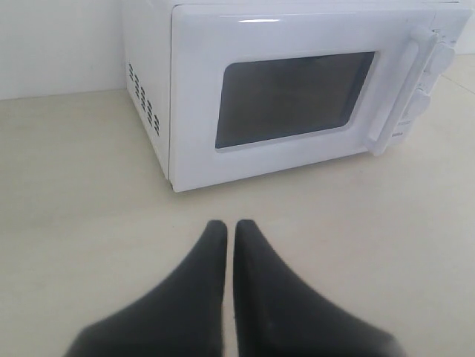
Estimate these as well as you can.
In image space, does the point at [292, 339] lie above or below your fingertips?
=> below
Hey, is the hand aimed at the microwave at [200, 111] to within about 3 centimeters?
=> no
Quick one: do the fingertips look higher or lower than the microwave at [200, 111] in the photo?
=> lower
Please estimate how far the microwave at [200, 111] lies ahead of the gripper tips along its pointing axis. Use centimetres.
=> 31.8
